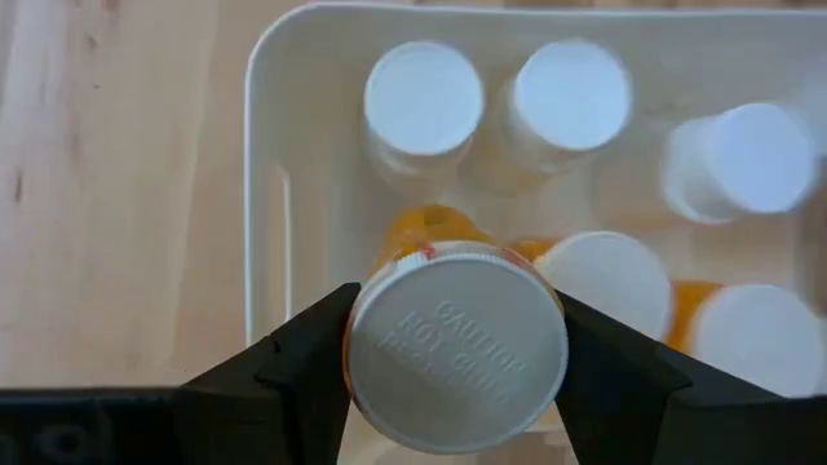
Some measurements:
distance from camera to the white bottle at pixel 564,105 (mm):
133
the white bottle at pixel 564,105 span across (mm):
35
